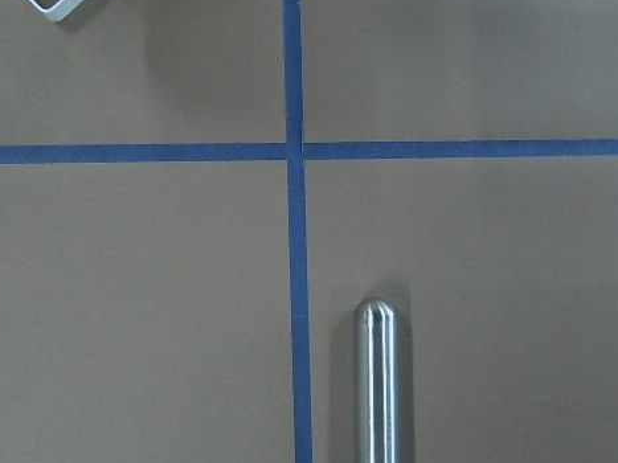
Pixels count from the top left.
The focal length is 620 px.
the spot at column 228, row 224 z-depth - 347 mm
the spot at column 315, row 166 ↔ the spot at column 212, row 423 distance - 156 mm
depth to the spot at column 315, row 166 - 351 mm
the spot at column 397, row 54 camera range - 355 mm
